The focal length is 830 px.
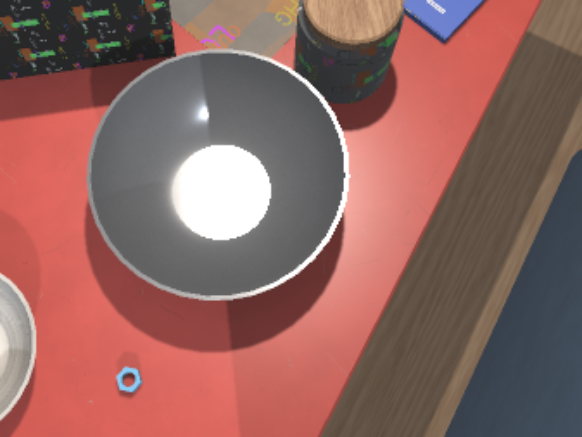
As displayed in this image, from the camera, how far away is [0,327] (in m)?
0.630

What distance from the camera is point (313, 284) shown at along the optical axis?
0.650m

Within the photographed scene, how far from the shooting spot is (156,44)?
665 millimetres

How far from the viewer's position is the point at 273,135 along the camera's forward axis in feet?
2.179

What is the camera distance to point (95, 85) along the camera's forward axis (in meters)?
0.684

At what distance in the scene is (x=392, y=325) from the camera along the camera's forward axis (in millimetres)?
1365

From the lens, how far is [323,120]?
2.051 feet

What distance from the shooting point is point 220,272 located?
0.630m

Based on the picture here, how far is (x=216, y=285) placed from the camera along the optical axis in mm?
611
